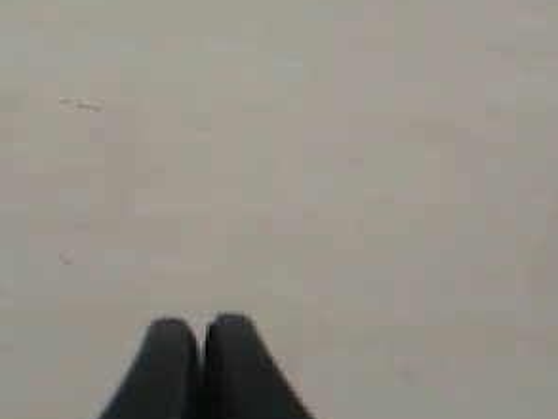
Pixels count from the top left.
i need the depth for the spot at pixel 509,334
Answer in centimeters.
Close to 36.7 centimeters.
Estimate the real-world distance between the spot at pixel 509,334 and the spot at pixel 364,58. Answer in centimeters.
20.7 centimeters or so.
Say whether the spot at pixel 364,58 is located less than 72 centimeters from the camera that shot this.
yes
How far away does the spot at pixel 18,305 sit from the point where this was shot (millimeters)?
I'd estimate 365 millimeters.
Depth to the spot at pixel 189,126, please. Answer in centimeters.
The spot at pixel 189,126 sits about 46.4 centimeters away.
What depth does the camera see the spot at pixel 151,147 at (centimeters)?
44.8 centimeters or so.
